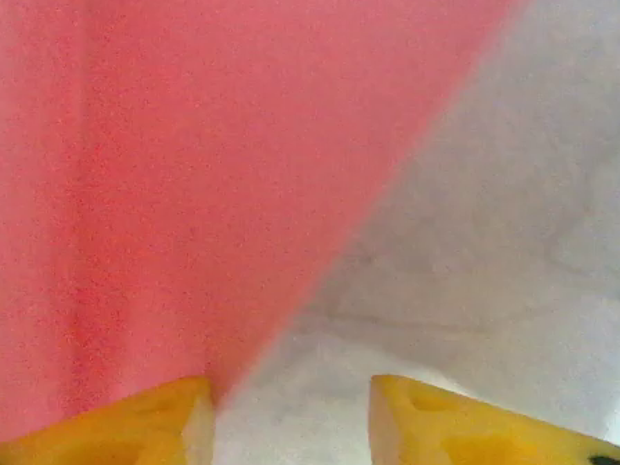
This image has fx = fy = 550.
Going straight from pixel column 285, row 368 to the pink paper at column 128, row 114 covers 6.5 cm.
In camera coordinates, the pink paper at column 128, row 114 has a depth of 11.6 cm.
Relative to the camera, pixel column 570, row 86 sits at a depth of 9.2 cm.
